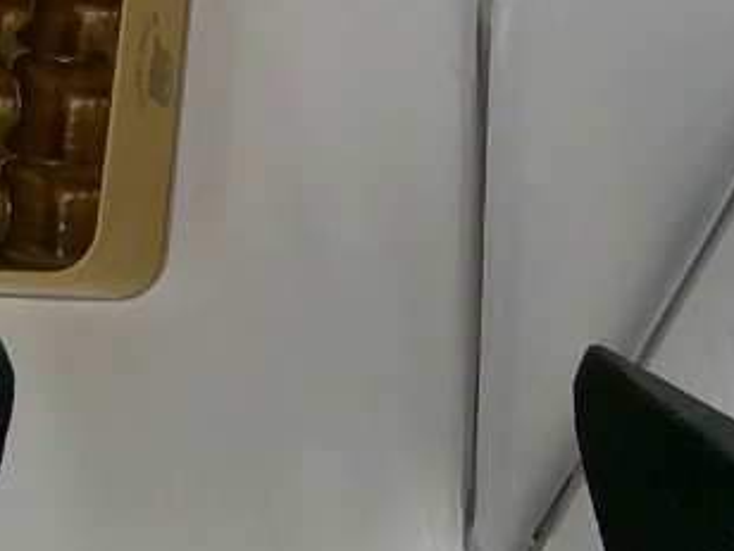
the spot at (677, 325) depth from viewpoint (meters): 0.343
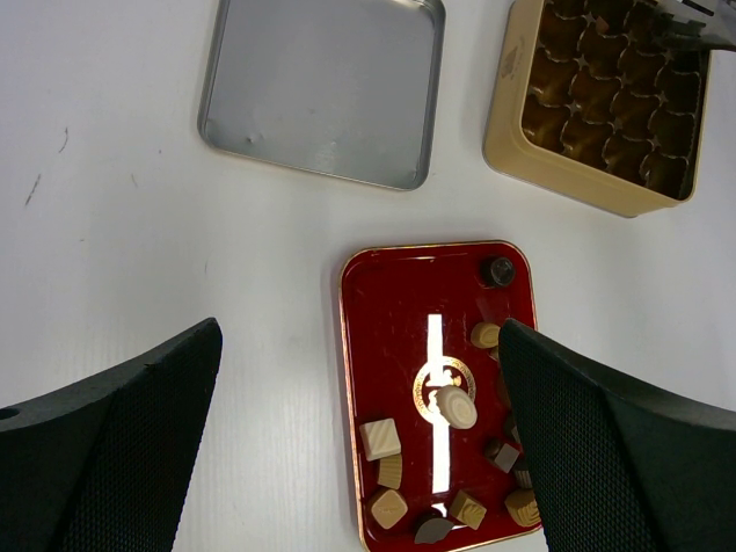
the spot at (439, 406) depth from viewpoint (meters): 0.367
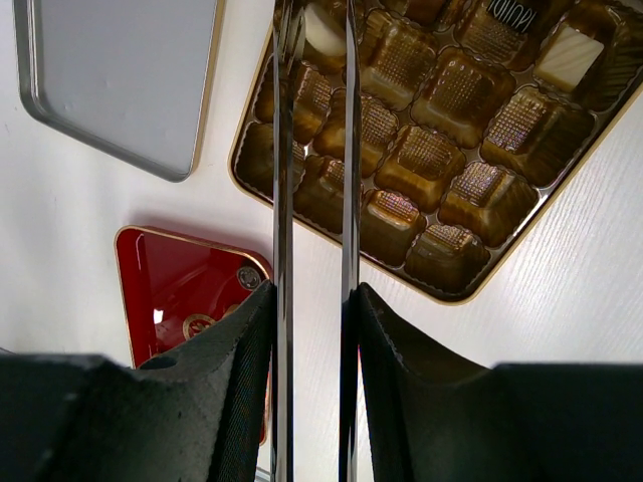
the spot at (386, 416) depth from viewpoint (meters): 0.071
